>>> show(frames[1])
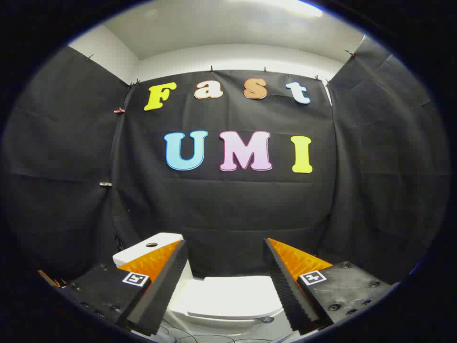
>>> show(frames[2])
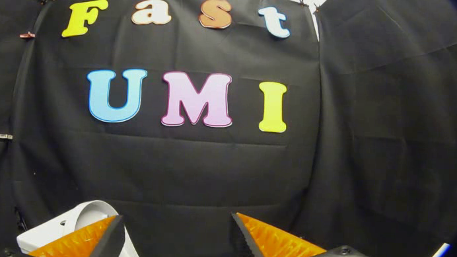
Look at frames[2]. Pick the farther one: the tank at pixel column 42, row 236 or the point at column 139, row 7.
The point at column 139, row 7.
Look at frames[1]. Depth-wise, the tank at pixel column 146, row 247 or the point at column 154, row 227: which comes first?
The tank at pixel column 146, row 247.
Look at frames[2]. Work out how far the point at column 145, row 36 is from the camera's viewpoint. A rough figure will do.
About 45 inches.
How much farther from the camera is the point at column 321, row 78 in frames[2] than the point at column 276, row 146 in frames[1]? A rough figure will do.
7 inches.
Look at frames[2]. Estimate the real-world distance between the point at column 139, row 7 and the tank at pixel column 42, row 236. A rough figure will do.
About 61 inches.
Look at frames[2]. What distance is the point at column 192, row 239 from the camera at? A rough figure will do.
About 39 inches.
